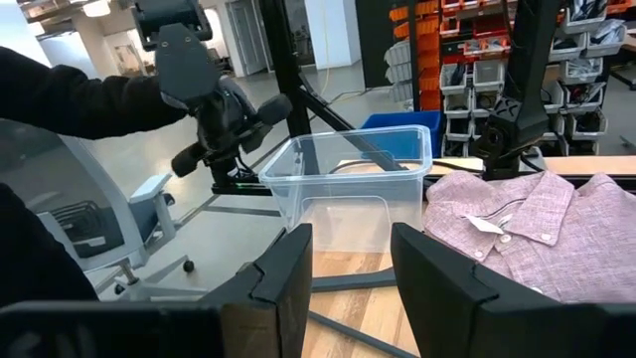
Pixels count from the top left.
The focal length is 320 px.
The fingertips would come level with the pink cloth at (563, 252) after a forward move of 21 cm.
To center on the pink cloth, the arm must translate right.
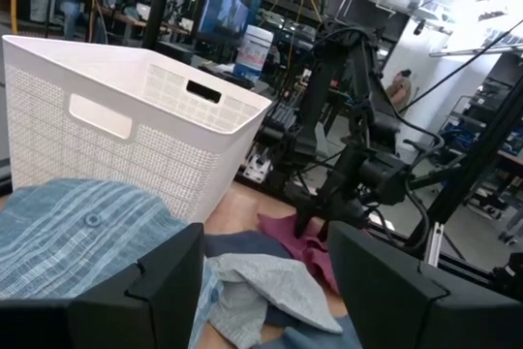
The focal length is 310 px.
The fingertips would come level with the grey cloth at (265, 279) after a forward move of 23 cm.
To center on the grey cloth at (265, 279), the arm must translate right.
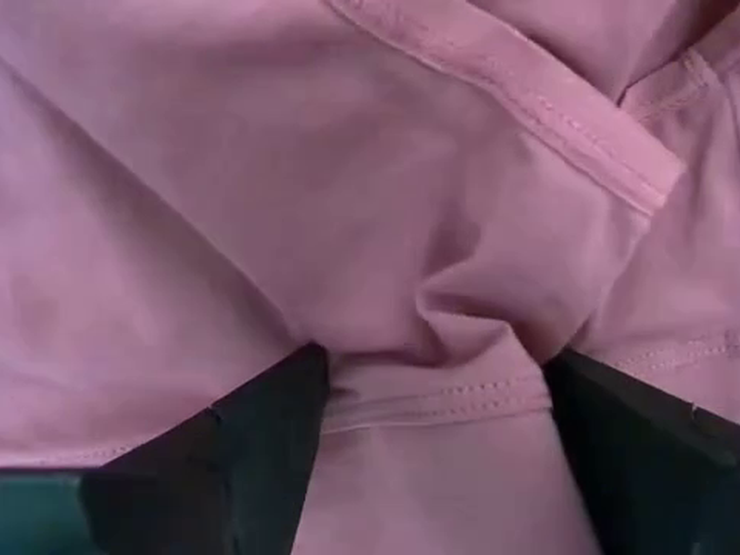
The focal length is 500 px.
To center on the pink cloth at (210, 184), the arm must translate left.
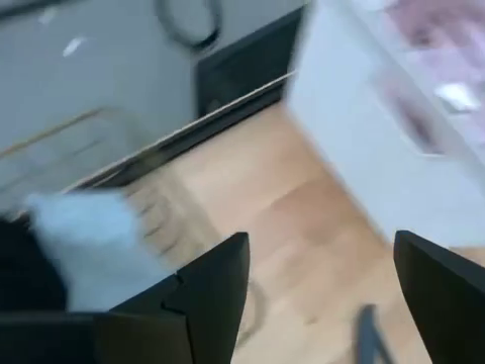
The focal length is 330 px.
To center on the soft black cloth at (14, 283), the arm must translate left.
